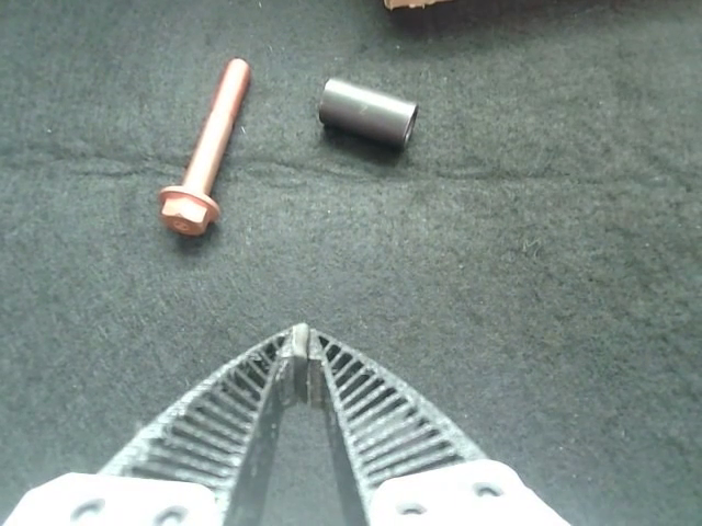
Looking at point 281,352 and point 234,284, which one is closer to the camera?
point 281,352

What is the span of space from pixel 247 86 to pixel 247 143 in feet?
0.08

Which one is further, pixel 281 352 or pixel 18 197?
pixel 18 197

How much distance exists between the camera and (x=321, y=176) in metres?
0.17

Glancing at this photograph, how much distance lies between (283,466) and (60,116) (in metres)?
0.15

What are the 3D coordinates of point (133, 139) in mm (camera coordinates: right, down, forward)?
(-75, -42, 180)

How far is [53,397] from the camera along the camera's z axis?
0.492 ft

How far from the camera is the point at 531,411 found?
5.85 inches

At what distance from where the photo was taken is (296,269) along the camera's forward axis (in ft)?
0.54

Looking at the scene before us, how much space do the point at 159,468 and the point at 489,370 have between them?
0.10 m

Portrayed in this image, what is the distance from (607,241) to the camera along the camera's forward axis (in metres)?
0.17

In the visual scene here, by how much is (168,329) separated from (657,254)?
16.1cm

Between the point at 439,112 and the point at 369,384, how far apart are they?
0.12 metres

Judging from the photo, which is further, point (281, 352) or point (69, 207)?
point (69, 207)

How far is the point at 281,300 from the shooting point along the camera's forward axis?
0.524ft

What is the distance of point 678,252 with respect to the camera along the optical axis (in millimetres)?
166

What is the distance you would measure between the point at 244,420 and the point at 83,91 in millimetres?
154

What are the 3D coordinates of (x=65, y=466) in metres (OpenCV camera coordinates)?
(-0.079, 0.060, 0.143)

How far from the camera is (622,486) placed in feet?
0.47

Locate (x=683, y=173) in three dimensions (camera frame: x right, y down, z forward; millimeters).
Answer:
(120, -29, 176)

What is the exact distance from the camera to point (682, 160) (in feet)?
0.58
